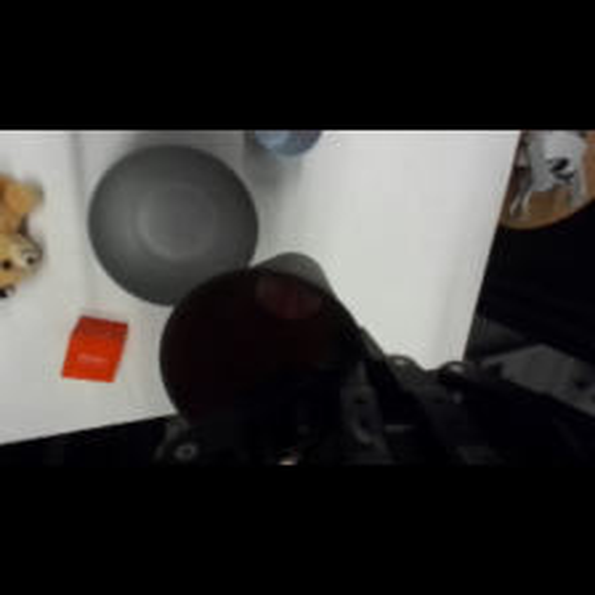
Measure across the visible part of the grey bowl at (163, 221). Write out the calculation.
True span ≈ 17.1 cm
Edges: (99, 259), (240, 183)
Apparent span = sqrt((240 - 99)^2 + (259 - 183)^2) = 160 px
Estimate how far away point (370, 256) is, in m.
0.51
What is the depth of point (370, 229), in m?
0.50
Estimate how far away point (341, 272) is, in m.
0.51
